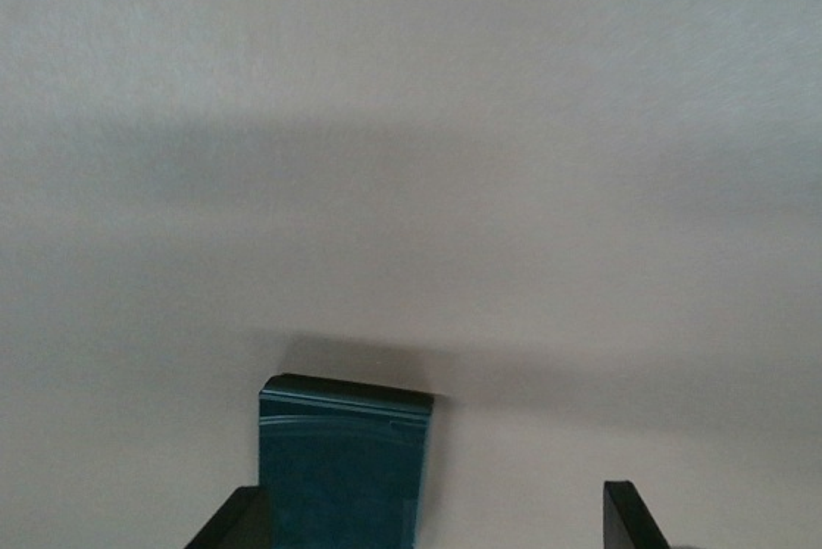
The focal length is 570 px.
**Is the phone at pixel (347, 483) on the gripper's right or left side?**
left

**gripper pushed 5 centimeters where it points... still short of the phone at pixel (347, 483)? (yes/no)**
yes

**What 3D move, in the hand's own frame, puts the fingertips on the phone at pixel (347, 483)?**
left 4.3 centimeters, down 3.4 centimeters, forward 7.7 centimeters

